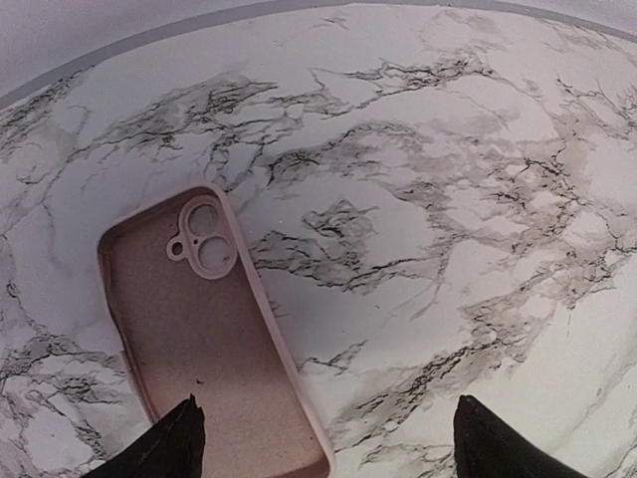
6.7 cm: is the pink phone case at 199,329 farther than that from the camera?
yes
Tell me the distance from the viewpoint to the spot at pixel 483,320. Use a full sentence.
The spot at pixel 483,320 sits 15.1 cm from the camera.
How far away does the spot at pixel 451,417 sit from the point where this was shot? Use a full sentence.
The distance from the camera to the spot at pixel 451,417 is 14.1 cm.
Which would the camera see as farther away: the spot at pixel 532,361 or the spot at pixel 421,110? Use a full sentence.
As for the spot at pixel 532,361 and the spot at pixel 421,110, the farther away is the spot at pixel 421,110.
